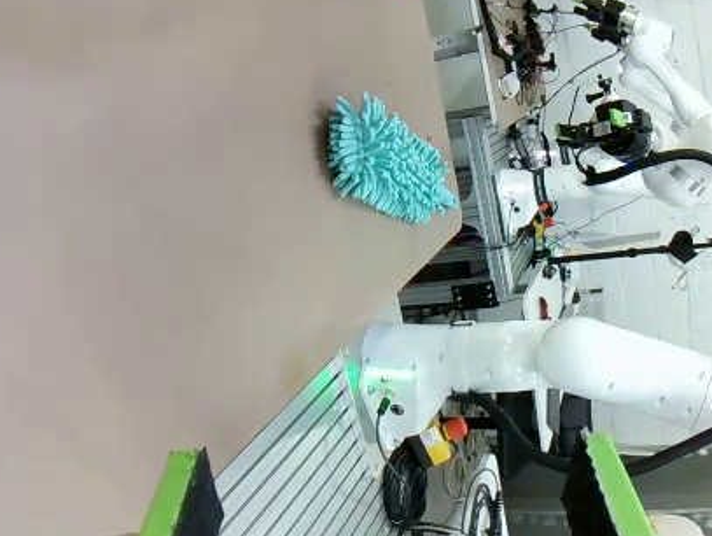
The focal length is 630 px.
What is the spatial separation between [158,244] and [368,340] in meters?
0.60

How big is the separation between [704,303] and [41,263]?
3.41 meters

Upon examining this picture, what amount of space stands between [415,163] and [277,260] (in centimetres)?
30.9

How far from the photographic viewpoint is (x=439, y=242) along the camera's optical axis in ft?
3.17

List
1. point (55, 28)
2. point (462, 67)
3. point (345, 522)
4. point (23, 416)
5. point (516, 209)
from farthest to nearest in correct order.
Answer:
1. point (462, 67)
2. point (516, 209)
3. point (345, 522)
4. point (55, 28)
5. point (23, 416)

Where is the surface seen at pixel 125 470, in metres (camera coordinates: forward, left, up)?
(0.385, 0.153, -0.131)

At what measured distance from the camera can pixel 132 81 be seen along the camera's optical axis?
417 millimetres

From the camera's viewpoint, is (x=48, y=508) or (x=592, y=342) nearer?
(x=48, y=508)

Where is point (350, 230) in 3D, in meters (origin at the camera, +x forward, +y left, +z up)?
(0.706, 0.006, 0.042)

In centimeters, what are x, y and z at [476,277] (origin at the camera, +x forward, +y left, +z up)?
(212.1, -40.7, -3.1)

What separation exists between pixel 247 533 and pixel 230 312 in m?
0.35

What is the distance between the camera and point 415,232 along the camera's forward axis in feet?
2.90

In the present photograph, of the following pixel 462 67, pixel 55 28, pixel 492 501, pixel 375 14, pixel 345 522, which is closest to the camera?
pixel 55 28

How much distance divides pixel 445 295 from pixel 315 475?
1327mm

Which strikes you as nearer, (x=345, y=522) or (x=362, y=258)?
(x=362, y=258)

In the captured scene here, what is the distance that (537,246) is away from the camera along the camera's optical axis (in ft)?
8.04

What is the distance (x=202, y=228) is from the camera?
0.48 m

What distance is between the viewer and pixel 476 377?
0.93 metres

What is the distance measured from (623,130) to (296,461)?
704 millimetres

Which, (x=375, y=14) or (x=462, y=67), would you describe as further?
(x=462, y=67)

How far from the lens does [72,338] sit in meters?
0.36

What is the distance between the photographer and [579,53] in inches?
115.17

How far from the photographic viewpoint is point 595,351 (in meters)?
0.83
